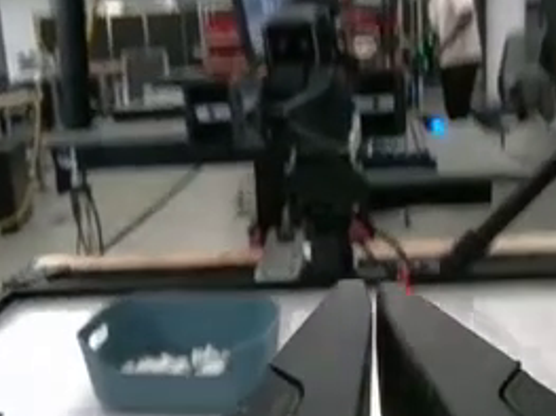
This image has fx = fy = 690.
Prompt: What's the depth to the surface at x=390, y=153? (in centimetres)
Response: Approximately 108.8 centimeters.

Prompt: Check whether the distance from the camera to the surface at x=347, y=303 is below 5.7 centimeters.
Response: No.

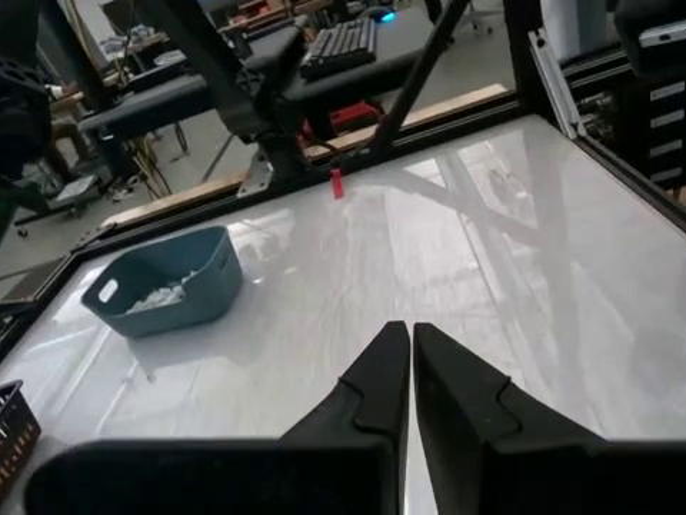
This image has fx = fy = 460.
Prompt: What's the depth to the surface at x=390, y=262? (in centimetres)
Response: Approximately 44.7 centimeters.

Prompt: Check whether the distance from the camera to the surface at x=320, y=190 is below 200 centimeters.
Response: Yes.

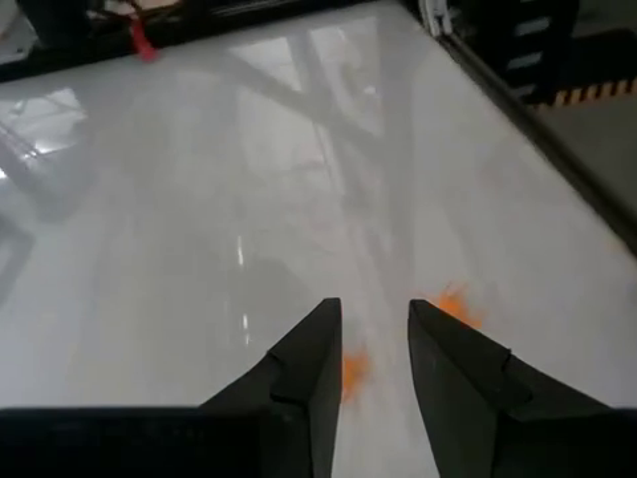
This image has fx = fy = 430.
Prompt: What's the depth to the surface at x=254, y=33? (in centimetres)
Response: Approximately 44.9 centimeters.

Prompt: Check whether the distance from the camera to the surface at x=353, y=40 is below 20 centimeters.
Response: No.

